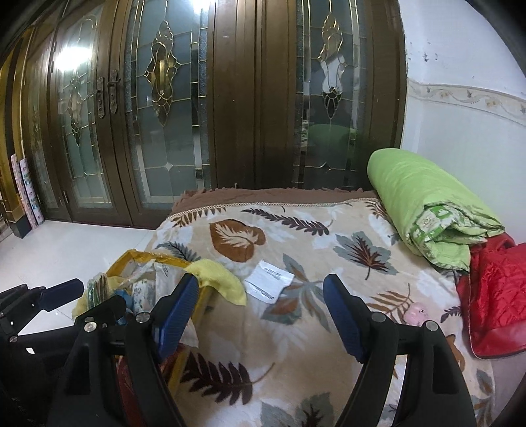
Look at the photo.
The white flat sachet has a width of 61 millimeters.
Looking at the leaf-print beige blanket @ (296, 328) and the white flat sachet, the camera sits closer to the leaf-print beige blanket.
